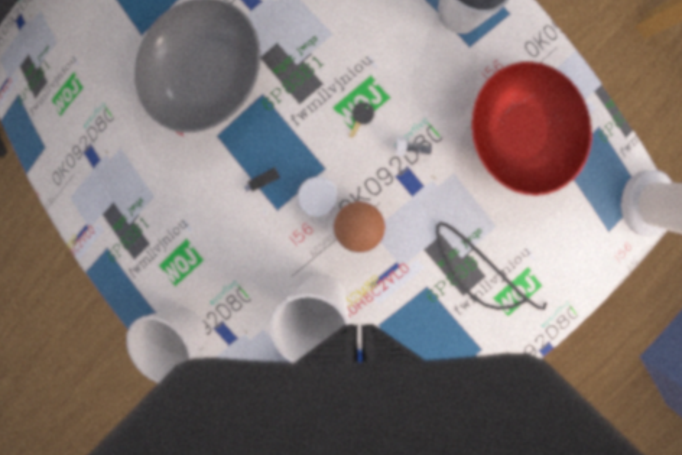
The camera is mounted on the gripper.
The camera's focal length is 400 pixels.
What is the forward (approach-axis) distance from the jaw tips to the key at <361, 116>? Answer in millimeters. 319 millimeters
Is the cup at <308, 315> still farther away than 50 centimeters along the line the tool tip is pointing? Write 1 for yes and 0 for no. 0
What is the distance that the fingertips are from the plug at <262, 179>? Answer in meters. 0.344 meters
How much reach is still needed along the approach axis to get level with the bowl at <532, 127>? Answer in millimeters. 314 millimeters
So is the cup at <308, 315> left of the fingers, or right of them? left
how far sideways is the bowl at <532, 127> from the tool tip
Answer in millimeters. right: 210 millimeters
